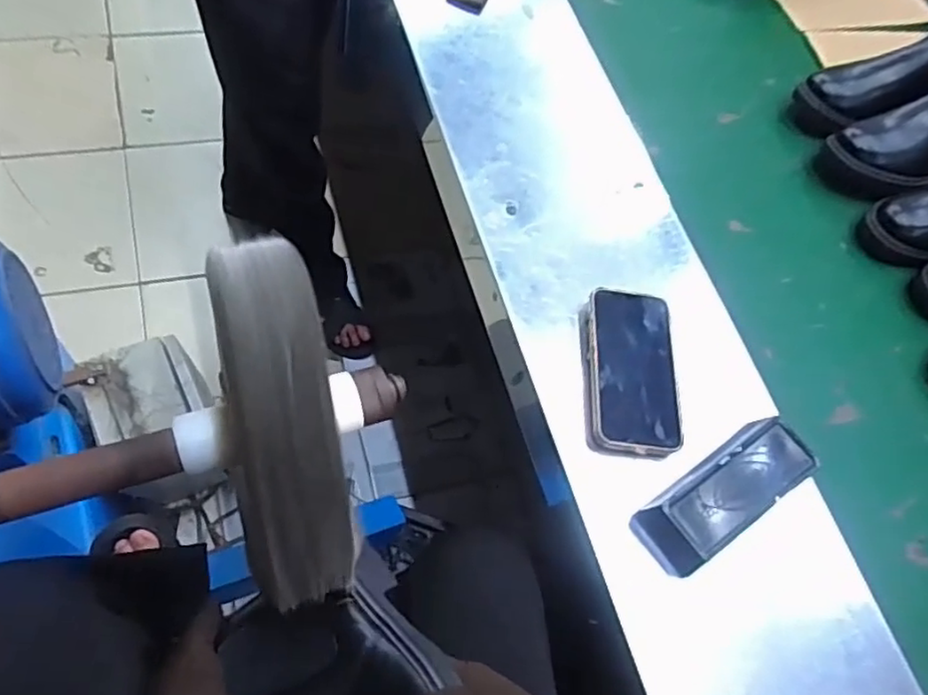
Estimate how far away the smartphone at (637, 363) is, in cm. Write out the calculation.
Opposite edges: (625, 292), (636, 456)
Physical size parallel to the image plane ~ 15.3 cm
Size in the image = sqrt((636 - 625)**2 + (456 - 292)**2) = 164 px
Focal length ~ 650 px
Distance = focal length * physical size / size in the image = 650 * 15.3 / 164 = 60.6 cm
